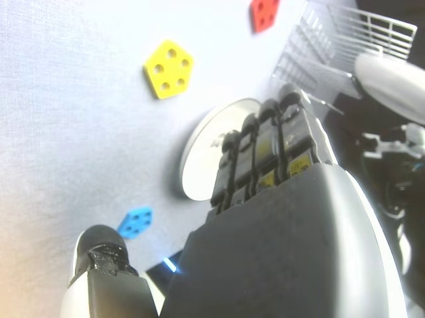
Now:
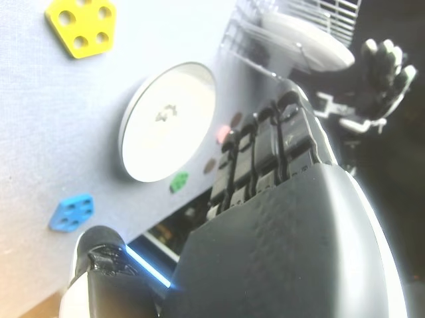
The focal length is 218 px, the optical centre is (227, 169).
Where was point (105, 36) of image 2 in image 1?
[182, 81]
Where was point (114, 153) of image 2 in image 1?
[174, 173]
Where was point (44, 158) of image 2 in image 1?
[124, 175]
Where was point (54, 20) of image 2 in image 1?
[150, 71]
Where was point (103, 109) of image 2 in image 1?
[172, 137]
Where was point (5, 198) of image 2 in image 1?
[91, 206]
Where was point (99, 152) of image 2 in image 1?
[163, 172]
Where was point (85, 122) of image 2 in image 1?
[158, 148]
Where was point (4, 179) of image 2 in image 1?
[94, 191]
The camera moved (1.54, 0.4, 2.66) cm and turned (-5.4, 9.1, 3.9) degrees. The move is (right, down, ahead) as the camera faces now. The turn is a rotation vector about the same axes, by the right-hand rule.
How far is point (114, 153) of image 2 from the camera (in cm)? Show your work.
Same point in image 1: (174, 173)
Lens distortion: small
Without the rotation = (174, 173) rotated by (5.4, -9.1, -3.9) degrees = (135, 157)
Disparity in x = 135 - 114 = 21 px
Pixels from centre = 135 - 227 = -92 px
Depth = (focal length · move right - pixels from centre · move ahead) / disparity = (218 · 1.54 - (-92) · 2.66) / 21 = (335.72 - (-244.72)) / 21 = 580.44 / 21 = 27.6 cm
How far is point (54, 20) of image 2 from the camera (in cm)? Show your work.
Same point in image 1: (150, 71)
Lens distortion: too large to triangulate
Depth ≈ 15.2 cm
